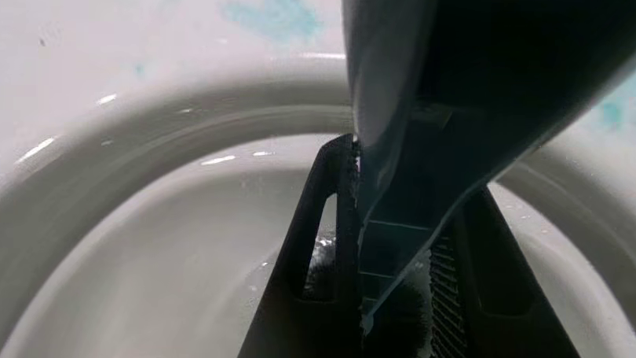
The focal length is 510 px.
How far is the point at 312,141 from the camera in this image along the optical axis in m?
0.192

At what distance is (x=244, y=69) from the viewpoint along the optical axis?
151 mm

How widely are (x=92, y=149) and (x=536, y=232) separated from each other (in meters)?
0.157

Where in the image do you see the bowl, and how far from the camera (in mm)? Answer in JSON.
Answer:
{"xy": [72, 226], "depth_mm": 192}

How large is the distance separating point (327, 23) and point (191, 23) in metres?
0.041

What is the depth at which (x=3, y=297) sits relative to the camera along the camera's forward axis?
19.2 centimetres

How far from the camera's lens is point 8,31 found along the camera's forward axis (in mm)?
160

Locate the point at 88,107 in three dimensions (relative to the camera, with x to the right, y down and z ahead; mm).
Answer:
(-70, -22, 156)

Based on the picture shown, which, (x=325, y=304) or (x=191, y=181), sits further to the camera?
(x=191, y=181)

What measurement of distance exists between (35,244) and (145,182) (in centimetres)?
4.4

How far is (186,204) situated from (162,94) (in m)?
0.066

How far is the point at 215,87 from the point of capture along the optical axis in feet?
0.505

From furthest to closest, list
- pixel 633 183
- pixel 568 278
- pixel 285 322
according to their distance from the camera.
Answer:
pixel 568 278 → pixel 633 183 → pixel 285 322

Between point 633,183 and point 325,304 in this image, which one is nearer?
point 325,304

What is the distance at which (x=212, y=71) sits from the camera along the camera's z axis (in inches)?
5.99

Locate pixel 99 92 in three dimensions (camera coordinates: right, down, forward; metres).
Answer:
(-0.067, -0.027, 0.156)

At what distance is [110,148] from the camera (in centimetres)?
16.7

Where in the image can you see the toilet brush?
(449, 30)

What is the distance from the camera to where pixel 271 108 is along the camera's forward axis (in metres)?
0.165
